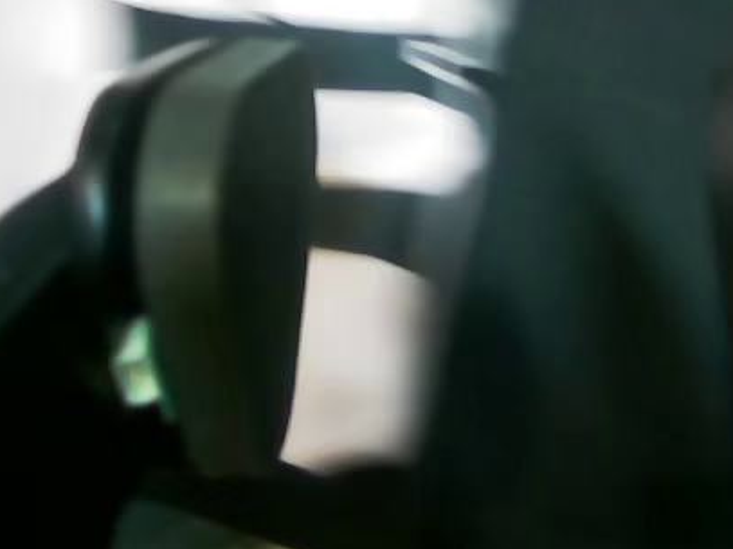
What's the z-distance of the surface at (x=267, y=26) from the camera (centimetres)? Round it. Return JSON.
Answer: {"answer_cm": 24}
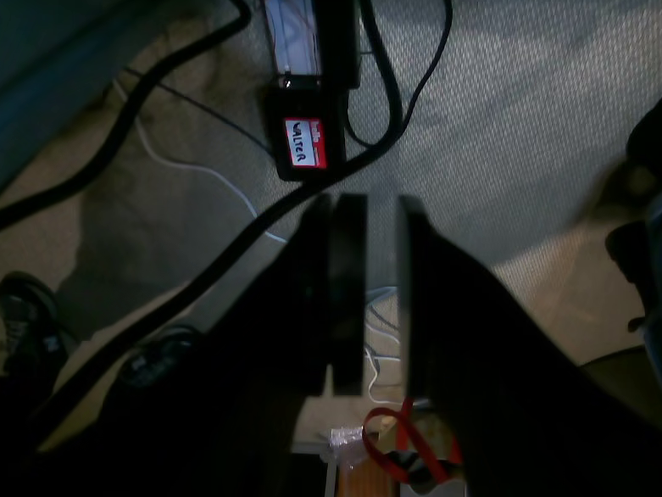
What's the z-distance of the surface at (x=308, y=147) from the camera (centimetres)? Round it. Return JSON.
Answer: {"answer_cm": 64}
